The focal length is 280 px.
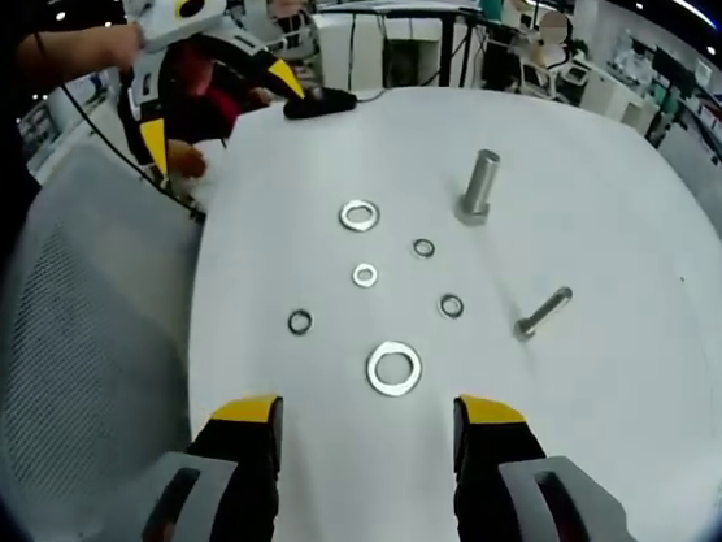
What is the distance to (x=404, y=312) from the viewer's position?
187 millimetres

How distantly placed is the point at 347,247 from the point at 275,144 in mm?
201

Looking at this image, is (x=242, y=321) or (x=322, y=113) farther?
(x=322, y=113)

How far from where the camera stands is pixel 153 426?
135mm

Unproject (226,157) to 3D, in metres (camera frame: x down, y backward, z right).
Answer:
(-0.153, -0.315, -0.178)

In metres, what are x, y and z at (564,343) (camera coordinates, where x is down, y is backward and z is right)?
(0.054, -0.163, 0.156)

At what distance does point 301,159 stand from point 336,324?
0.204 meters

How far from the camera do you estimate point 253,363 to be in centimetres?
17.0

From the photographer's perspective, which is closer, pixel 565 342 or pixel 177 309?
pixel 565 342

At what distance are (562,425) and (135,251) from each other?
14.19 inches

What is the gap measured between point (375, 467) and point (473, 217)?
0.205m

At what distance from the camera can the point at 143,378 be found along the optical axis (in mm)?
149

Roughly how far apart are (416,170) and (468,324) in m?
0.170

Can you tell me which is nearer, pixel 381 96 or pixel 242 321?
pixel 242 321

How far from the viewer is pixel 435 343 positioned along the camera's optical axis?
17.3cm

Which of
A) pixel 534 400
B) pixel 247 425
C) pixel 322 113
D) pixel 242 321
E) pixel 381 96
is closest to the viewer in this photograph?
pixel 247 425

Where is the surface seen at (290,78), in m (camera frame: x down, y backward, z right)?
(-0.190, -0.216, -0.068)

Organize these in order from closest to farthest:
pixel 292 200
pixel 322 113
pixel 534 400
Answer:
pixel 534 400 < pixel 292 200 < pixel 322 113

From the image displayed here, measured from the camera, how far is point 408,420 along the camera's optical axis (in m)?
0.147

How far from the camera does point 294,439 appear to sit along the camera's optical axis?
0.142 m

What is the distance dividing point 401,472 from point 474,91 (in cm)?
57.9

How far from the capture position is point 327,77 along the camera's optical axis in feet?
5.410

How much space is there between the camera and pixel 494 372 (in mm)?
159
